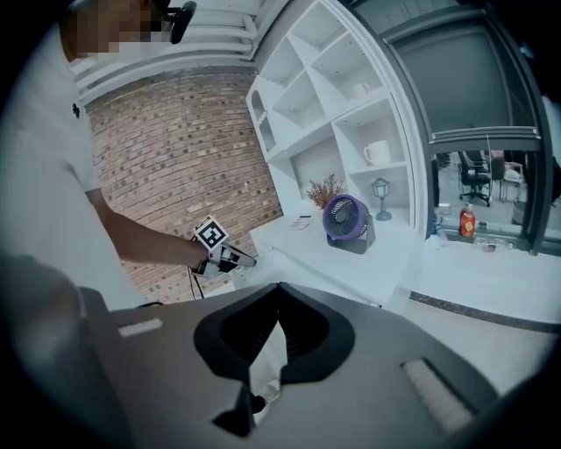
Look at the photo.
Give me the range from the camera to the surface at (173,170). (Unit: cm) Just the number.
83.4
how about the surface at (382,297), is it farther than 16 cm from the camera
Yes
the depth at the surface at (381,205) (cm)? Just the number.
51.7
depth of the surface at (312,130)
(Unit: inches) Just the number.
23.7
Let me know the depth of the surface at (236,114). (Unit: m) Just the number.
1.027
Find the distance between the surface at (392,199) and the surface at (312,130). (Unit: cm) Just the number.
58.4
